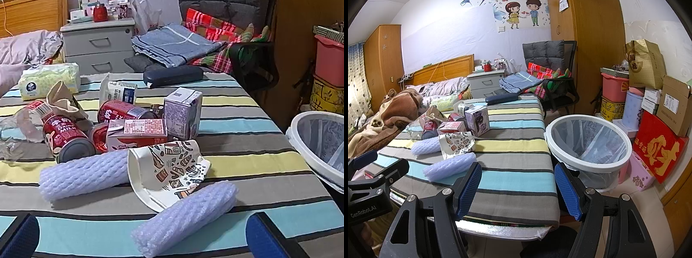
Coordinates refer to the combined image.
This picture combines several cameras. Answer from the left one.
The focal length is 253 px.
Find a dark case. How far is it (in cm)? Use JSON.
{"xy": [173, 76], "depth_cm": 55.9}
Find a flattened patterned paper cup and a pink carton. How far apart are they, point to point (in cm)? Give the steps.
Flattened patterned paper cup: at (171, 170), depth ≈ 28.1 cm
Pink carton: at (136, 134), depth ≈ 28.7 cm
Gap across the image ≈ 5.7 cm
Depth gap = 28.7 - 28.1 = 0.6 cm
Straight-line distance = sqrt(gap across the image^2 + depth gap^2) = sqrt(5.7^2 + 0.6^2) = 5.7 cm
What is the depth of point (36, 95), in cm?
51.8
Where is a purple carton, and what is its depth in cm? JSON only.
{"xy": [181, 113], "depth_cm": 31.5}
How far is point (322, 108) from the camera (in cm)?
97.3
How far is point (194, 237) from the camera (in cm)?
22.0
